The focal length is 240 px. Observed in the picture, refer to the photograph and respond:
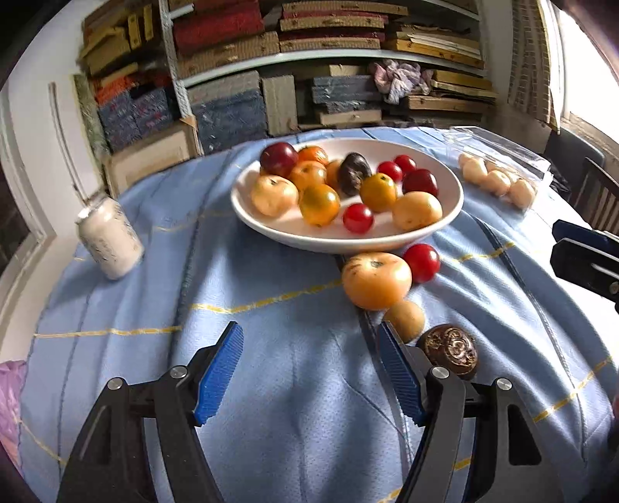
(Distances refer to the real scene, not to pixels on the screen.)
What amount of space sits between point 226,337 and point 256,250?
0.127m

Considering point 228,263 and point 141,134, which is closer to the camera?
point 228,263

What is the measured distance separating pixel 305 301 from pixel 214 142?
131.2cm

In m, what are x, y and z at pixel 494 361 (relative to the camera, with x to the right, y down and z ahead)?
(0.126, 0.067, 0.117)

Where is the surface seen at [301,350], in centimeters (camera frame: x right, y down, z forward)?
(-0.6, 5.7, 14.9)

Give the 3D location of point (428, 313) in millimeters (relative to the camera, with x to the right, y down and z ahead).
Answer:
(85, 36, 153)

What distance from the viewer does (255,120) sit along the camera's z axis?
3.613 feet

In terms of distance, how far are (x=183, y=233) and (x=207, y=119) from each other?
3.759 feet

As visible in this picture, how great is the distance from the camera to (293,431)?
0.110m

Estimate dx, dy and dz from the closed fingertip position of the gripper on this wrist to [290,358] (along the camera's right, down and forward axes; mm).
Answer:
(-12, 27, 14)

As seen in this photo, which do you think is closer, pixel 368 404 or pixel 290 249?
pixel 368 404

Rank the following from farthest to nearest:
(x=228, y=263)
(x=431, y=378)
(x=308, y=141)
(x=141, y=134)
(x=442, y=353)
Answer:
(x=141, y=134)
(x=308, y=141)
(x=228, y=263)
(x=442, y=353)
(x=431, y=378)

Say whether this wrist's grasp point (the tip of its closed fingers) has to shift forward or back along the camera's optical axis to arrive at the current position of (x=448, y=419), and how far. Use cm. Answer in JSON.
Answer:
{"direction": "back", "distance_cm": 8.2}

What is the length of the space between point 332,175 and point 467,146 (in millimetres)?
254

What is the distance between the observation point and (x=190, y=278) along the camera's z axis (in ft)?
0.687

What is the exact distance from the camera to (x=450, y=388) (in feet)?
0.202

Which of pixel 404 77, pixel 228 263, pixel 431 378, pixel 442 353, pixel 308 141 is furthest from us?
pixel 404 77

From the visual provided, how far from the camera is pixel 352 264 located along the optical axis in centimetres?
15.8

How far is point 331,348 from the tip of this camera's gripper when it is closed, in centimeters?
2.9

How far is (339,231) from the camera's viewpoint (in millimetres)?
215

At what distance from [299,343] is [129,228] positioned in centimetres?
23.8

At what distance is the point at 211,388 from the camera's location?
0.072 metres

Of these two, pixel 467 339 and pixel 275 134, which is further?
pixel 275 134

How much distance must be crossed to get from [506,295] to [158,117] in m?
1.590

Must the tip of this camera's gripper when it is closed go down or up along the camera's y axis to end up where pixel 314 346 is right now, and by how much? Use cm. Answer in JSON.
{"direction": "down", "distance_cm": 1.9}

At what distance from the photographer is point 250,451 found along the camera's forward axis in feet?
0.334

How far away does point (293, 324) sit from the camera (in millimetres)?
163
